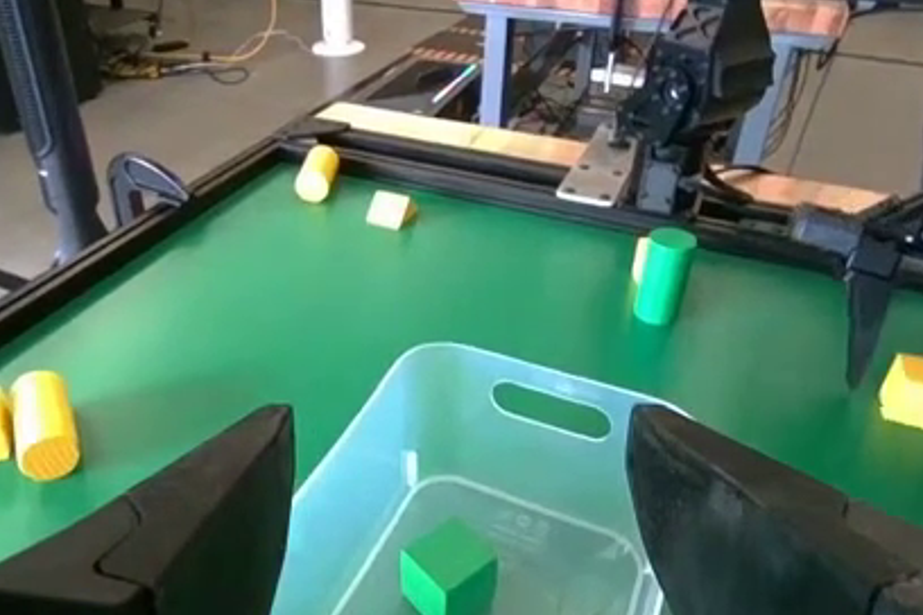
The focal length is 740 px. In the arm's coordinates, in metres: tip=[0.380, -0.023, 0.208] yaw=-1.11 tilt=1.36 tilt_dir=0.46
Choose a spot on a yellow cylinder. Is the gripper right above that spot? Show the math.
Yellow cylinder: pixel (44, 419)
Going straight down, the gripper lands: below the picture
Gap right in the picture ≈ -0.199 m
Gap up in the picture ≈ 0.211 m
Picture right, in the arm's axes = (cos(yaw), sin(yaw)) = (cos(-1.11), sin(-1.11)) = (0.445, -0.896)
Picture up, in the arm's axes = (-sin(yaw), cos(yaw)) = (0.896, 0.445)
Move = gap right × picture right + gap up × picture up = -0.199 × (0.445, -0.896) + 0.211 × (0.896, 0.445) = (0.101, 0.272) m
Target = tip + move = (0.380, -0.023) + (0.101, 0.272) = (0.481, 0.249) m
Length of the move = √(0.101² + 0.272²) = 0.290 m
Lined up (within 0.02 m)? 0.290 ≥ 0.02, so no
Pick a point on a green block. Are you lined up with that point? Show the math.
Green block: pixel (451, 559)
Going straight down, the gripper lands: below the picture
Gap right in the picture ≈ 0.010 m
Gap up in the picture ≈ 0.120 m
Picture right, in the arm's axes = (cos(yaw), sin(yaw)) = (cos(-1.11), sin(-1.11)) = (0.445, -0.896)
Picture up, in the arm's axes = (-sin(yaw), cos(yaw)) = (0.896, 0.445)
Move = gap right × picture right + gap up × picture up = 0.010 × (0.445, -0.896) + 0.120 × (0.896, 0.445) = (0.112, 0.044) m
Target = tip + move = (0.380, -0.023) + (0.112, 0.044) = (0.492, 0.021) m
Length of the move = √(0.112² + 0.044²) = 0.120 m
Lined up (within 0.02 m)? 0.120 ≥ 0.02, so no
